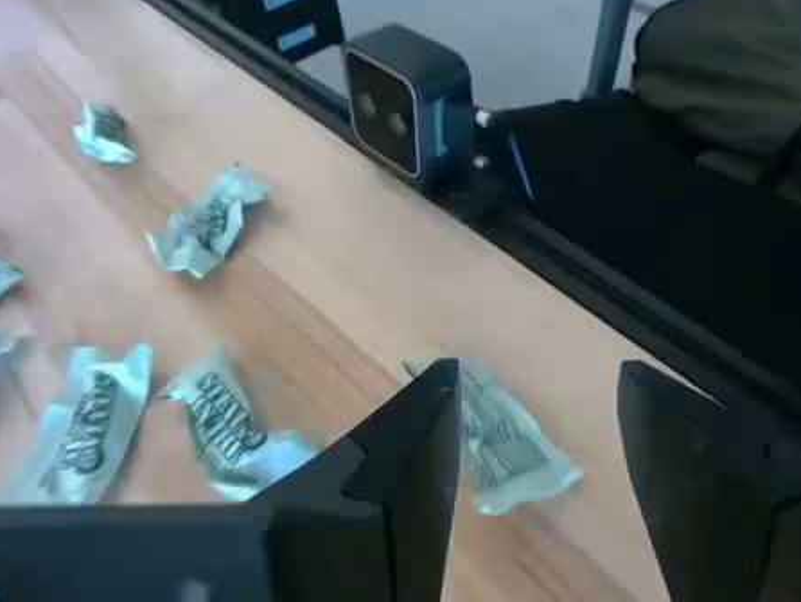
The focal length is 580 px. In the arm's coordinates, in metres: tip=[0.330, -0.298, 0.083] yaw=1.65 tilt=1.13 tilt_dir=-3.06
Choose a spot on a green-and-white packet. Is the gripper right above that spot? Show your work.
Green-and-white packet: at (521, 469)
Going straight down, the gripper lands at: (531, 526)
Error right in the image ≈ -0.002 m
Error up in the image ≈ 0.013 m
Image right, in the arm's axes = (cos(yaw), sin(yaw)) = (cos(1.65), sin(1.65)) = (-0.079, 0.997)
Image up, in the arm's axes = (-sin(yaw), cos(yaw)) = (-0.997, -0.079)
Move = error right × image right + error up × image up = -0.002 × (-0.079, 0.997) + 0.013 × (-0.997, -0.079) = (-0.013, -0.003) m
Goal = tip + move = (0.330, -0.298) + (-0.013, -0.003) = (0.317, -0.301) m
Distance to move = √((-0.013)² + (-0.003)²) = 0.013 m
Lined up (within 0.02 m)? 0.013 < 0.02, so yes
